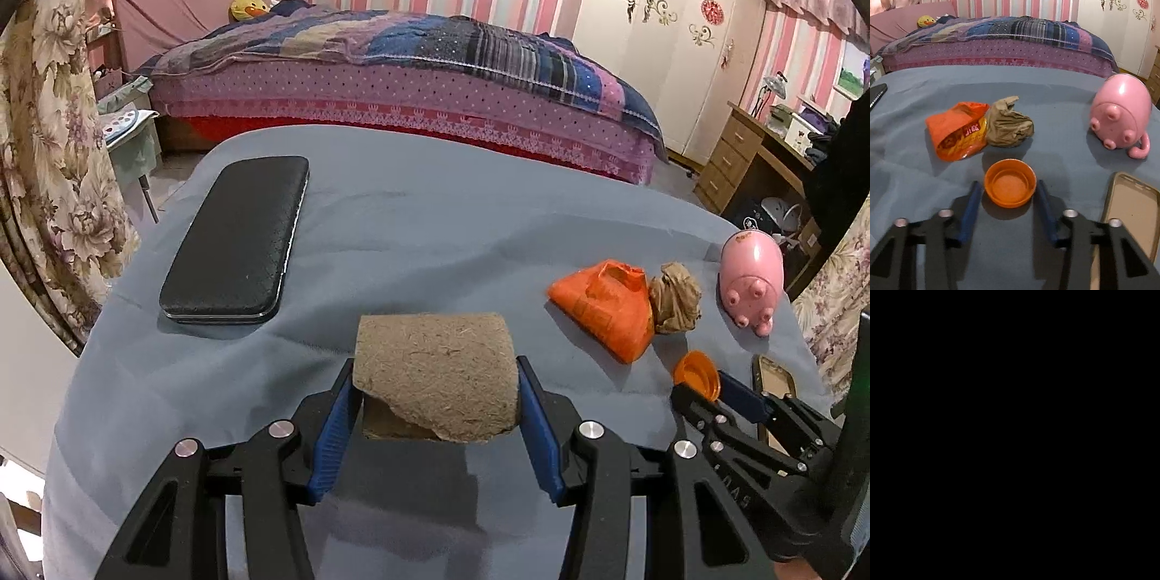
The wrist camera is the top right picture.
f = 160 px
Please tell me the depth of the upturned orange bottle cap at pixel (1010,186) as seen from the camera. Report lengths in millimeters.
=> 124 millimeters
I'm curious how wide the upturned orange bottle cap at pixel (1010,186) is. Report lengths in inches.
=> 1.6 inches
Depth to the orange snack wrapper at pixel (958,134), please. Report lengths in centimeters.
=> 15.1 centimeters
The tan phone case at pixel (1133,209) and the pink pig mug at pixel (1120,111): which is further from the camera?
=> the pink pig mug
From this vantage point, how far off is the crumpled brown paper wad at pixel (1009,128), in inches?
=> 5.3 inches
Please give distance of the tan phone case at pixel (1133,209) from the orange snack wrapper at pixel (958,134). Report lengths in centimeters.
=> 18.6 centimeters
